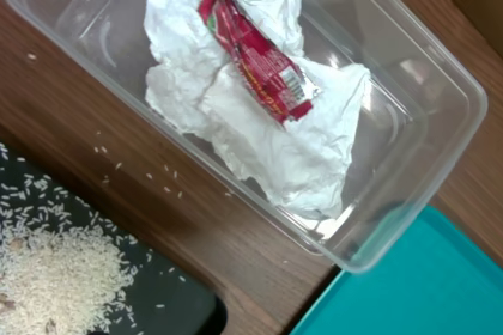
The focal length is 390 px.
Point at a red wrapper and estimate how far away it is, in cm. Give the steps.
Location: (279, 84)
Opposite edges: (239, 71), (270, 42)
Apparent size = √((270 - 239)² + (71 - 42)²) = 42 px
Actual size ≈ 3.8 cm
Depth = focal length × actual size / apparent size = 390 × 3.8 / 42 = 35.3 cm
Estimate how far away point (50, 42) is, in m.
0.34
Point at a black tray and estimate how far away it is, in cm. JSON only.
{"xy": [183, 327], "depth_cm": 37.5}
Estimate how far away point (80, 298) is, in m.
0.35
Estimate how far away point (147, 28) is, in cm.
34.0
